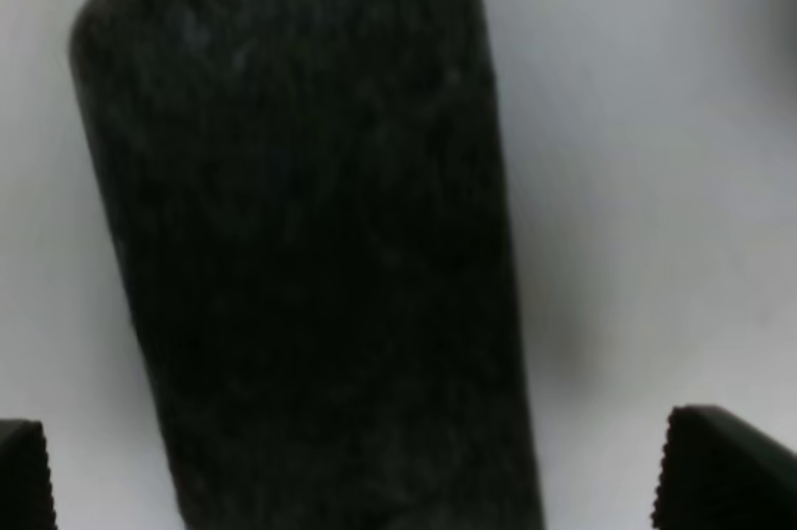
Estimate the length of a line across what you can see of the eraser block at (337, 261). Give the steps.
True size ≈ 5.3 cm
Edges: (125, 285), (510, 242)
Size in pixels = √((510 - 125)² + (285 - 242)²) = 387 px
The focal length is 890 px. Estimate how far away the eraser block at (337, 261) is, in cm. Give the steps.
Distance from the camera = focal length × true size / size in pixels = 890 × 5.3 / 387 = 12.2 cm
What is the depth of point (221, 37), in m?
0.11
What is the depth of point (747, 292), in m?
0.14
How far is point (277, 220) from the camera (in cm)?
11.7
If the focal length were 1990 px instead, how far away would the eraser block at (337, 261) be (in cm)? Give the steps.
Distance from the camera = focal length × true size / size in pixels = 1990 × 5.3 / 387 = 27.3 cm
